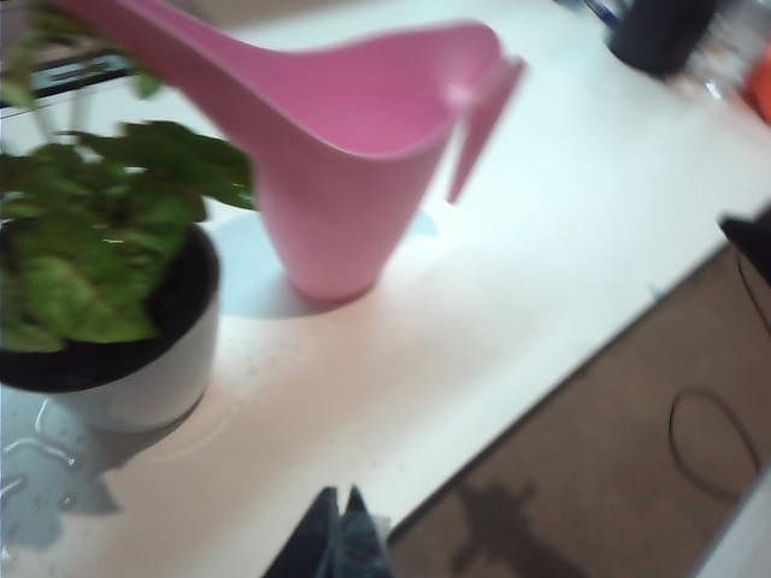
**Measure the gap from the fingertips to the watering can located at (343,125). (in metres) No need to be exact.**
0.35

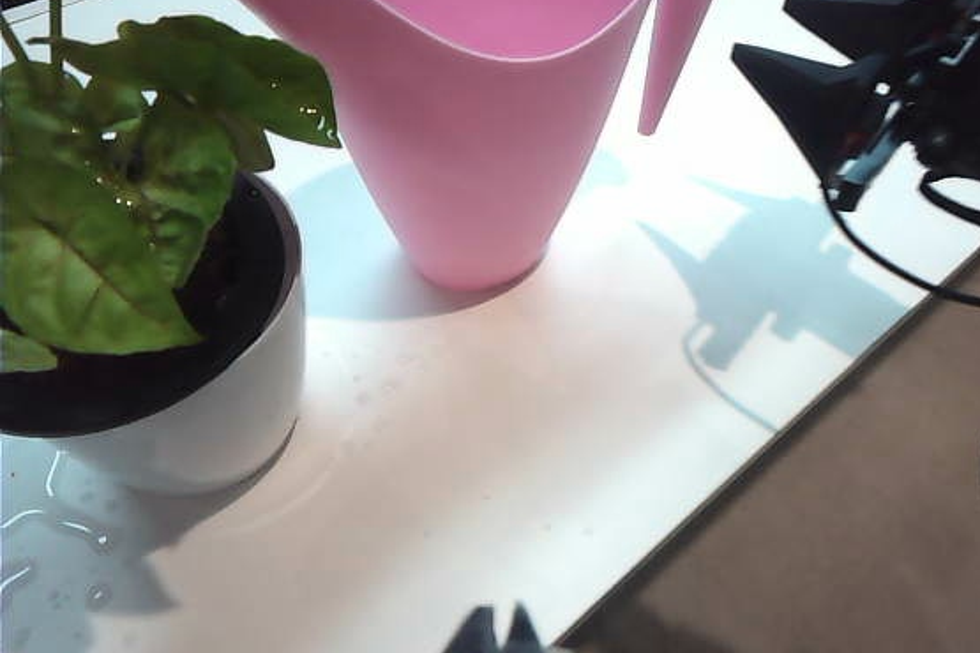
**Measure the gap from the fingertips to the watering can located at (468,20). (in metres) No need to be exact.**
0.37

